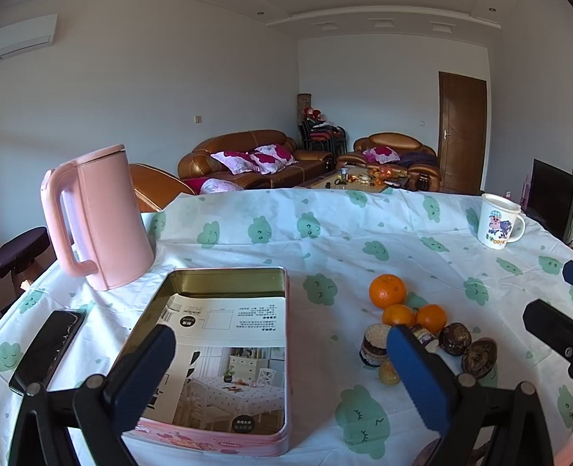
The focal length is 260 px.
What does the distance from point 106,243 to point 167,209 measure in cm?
17.3

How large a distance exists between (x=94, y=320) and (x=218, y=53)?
3.510m

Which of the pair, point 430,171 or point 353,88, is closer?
point 430,171

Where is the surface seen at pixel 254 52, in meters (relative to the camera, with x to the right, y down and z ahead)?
(-0.468, -2.791, 3.175)

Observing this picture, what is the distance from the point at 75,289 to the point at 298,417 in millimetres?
410

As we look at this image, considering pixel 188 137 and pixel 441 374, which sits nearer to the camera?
pixel 441 374

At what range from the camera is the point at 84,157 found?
0.263 metres

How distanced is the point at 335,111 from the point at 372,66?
1146mm

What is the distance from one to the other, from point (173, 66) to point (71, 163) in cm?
281.3

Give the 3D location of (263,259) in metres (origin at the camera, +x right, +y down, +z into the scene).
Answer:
(-0.036, 0.041, 0.402)

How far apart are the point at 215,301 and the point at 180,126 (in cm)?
280.0

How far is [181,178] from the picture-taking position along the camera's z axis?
2.567 meters

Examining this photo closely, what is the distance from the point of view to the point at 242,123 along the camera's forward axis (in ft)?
10.932

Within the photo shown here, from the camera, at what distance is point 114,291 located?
32.6cm

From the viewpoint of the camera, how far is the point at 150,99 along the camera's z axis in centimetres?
209.8

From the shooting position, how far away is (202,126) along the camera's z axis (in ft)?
9.136

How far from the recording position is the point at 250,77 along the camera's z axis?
325.2 cm

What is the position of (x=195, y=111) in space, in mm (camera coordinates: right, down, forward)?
(-1061, -1451, 2637)

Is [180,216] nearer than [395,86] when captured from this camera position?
Yes

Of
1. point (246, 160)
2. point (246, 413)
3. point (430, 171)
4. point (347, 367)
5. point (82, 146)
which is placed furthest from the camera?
point (430, 171)

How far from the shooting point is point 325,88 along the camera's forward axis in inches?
163.06

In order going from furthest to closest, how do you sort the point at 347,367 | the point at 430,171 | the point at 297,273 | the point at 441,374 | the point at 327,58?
the point at 327,58, the point at 430,171, the point at 297,273, the point at 347,367, the point at 441,374

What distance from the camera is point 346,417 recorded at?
163 millimetres
